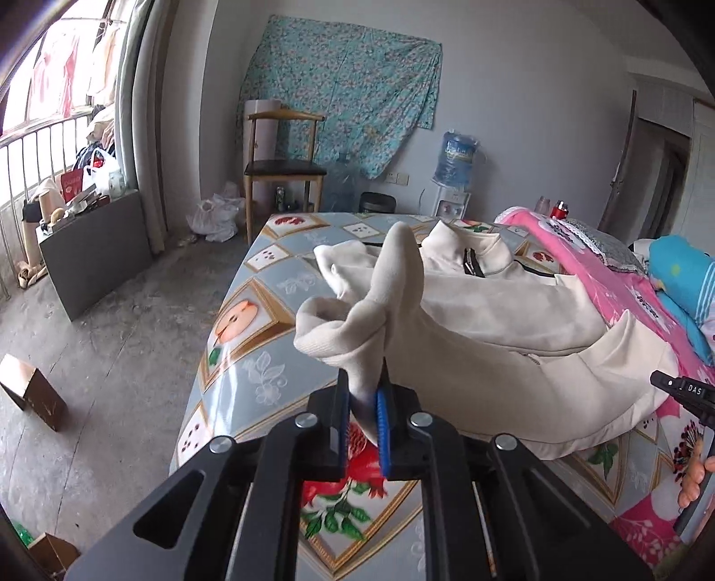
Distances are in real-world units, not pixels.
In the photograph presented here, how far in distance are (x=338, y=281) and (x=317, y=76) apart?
1.861 metres

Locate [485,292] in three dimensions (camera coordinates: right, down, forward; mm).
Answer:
(187, -14, 373)

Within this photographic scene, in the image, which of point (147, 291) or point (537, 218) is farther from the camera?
point (147, 291)

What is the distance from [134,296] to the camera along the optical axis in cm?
93.3

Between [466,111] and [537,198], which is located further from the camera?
[537,198]

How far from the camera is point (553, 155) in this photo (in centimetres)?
166.7

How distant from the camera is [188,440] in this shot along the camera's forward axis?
0.645 feet

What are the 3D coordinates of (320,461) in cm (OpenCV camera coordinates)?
(-1.0, 4.3, 6.5)

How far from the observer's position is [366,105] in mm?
1552

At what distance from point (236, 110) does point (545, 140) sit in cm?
237.5

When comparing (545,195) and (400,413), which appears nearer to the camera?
(400,413)

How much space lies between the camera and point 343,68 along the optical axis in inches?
54.04

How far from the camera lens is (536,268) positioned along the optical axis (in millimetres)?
513

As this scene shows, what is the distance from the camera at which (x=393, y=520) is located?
14.1 cm

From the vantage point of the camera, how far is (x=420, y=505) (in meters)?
0.152

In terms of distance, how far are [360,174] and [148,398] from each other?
1.820 m

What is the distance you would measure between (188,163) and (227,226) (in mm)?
457

